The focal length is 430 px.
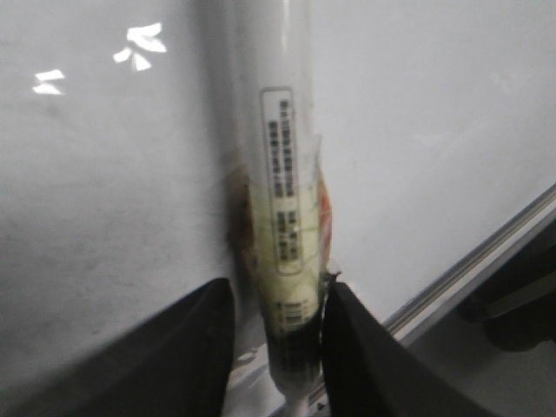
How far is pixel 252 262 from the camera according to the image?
0.100 metres

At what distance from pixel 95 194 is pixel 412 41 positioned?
88mm

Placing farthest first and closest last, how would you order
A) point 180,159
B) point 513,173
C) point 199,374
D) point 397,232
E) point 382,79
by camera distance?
point 513,173 > point 397,232 > point 382,79 > point 180,159 > point 199,374

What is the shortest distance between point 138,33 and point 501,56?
4.56 inches

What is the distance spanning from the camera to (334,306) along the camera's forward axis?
0.329 ft

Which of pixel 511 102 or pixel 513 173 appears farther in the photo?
pixel 513 173

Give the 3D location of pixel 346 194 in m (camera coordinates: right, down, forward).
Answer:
(0.020, 0.001, 0.126)

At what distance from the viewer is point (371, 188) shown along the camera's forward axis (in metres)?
0.131

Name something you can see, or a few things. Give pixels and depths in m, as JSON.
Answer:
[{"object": "marker", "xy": [283, 174], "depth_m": 0.083}, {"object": "rail", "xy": [469, 269], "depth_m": 0.189}]

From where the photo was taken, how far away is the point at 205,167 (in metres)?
0.097

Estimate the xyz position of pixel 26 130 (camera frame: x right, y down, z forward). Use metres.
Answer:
(-0.044, -0.011, 0.076)

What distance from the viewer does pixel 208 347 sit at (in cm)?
8.1

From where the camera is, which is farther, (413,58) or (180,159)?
(413,58)

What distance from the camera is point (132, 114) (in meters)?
0.084

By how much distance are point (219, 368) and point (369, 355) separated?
1.25 inches

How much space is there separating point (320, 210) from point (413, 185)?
56 mm

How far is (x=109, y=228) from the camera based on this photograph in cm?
9.1

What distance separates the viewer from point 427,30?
0.386ft
